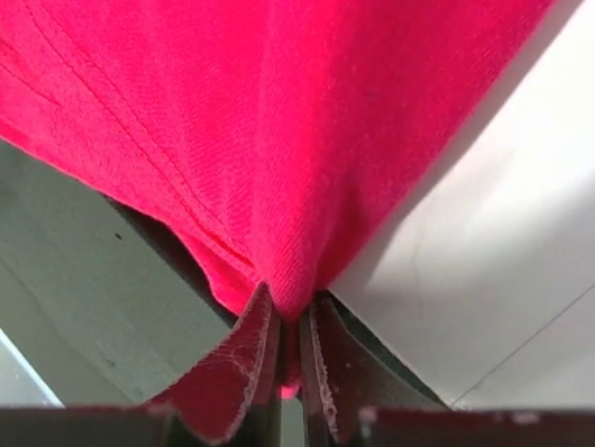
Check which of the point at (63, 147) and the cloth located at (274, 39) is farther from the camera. point at (63, 147)
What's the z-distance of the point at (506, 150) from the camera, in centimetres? 9.5
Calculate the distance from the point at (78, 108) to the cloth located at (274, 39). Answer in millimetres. 70
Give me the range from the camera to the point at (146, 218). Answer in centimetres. 17.0
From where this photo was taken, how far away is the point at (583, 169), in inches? 3.5
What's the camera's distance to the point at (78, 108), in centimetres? 15.4
